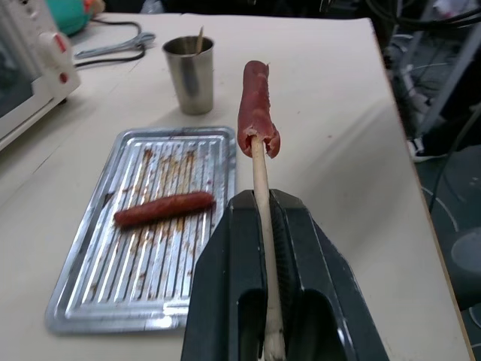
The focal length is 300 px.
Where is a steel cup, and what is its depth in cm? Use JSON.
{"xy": [189, 73], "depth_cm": 34.3}
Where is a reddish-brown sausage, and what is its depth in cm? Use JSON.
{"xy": [256, 103], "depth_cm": 14.0}
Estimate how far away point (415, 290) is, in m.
0.215
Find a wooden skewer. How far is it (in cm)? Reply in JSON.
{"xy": [259, 180], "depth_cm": 10.2}
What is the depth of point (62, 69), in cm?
36.5
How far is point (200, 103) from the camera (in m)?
0.379
